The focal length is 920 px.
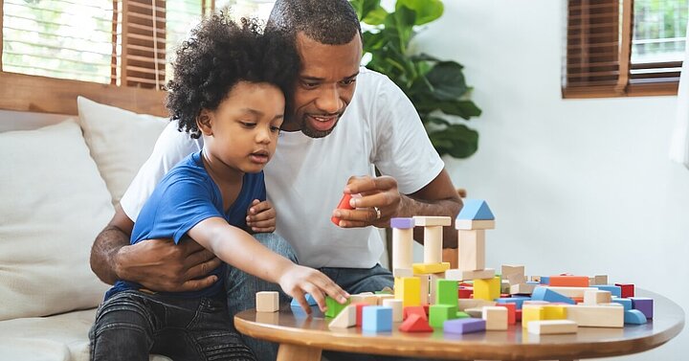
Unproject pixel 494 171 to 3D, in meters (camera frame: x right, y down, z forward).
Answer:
(0.54, -0.03, 3.30)

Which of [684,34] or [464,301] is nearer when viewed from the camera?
[464,301]

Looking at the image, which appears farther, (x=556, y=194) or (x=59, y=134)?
(x=556, y=194)

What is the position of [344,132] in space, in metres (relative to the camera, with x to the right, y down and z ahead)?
(0.00, -0.10, 1.95)

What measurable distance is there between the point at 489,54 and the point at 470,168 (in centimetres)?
42

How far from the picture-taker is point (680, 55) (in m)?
3.05

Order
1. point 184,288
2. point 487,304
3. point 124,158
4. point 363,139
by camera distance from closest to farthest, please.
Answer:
point 487,304
point 184,288
point 363,139
point 124,158

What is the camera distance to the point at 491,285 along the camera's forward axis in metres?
1.28

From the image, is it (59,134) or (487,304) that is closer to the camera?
(487,304)

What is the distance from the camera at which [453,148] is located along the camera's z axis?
3316 mm

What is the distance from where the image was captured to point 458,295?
133 cm

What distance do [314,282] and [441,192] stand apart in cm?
87

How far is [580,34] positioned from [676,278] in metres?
0.90

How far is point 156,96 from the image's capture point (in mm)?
2709

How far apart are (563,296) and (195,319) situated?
65 cm

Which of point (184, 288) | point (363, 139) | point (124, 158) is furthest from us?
point (124, 158)

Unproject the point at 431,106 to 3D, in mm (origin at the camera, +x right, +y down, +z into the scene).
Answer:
(312, -265, 3303)

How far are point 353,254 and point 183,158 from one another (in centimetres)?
41

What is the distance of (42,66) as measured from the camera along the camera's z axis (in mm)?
2590

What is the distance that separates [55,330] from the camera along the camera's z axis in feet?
5.88

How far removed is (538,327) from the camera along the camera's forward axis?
1.05 meters

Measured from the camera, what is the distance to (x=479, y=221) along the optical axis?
4.08ft

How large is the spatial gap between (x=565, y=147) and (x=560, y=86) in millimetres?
212
